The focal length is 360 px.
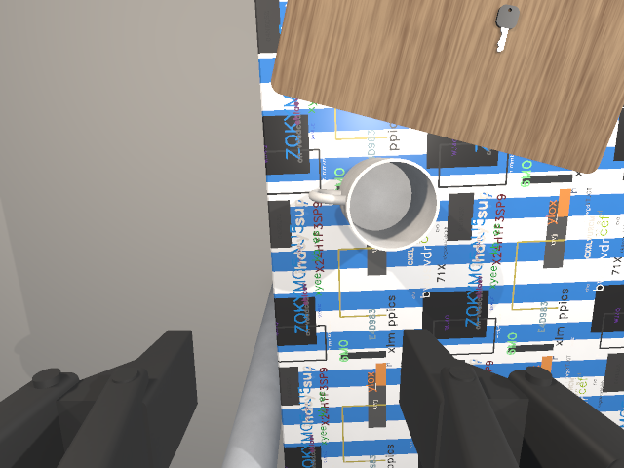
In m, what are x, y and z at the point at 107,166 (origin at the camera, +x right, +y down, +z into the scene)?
(-0.736, -0.244, 1.314)

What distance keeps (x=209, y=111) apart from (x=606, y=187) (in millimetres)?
1165

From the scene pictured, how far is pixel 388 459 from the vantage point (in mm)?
518

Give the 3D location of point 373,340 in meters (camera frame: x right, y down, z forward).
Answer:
(0.081, 0.140, 0.479)

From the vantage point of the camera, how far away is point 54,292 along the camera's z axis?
4.639ft

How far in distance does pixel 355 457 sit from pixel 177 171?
111.5cm

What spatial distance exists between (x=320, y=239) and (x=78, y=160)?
4.061ft

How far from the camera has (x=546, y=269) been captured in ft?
1.511

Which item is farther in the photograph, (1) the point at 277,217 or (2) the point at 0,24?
(2) the point at 0,24

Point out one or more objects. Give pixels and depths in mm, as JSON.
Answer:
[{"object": "mug", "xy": [386, 202], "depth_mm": 436}, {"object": "key", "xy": [506, 22], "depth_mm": 396}]

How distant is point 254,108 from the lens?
1279mm

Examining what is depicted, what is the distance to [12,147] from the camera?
1297 millimetres

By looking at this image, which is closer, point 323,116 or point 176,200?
point 323,116

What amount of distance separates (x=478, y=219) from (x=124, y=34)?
4.306 feet

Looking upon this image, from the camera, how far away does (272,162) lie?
42.8 centimetres

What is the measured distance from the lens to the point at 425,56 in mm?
405

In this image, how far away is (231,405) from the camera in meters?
1.528

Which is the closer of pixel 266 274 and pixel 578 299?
pixel 578 299
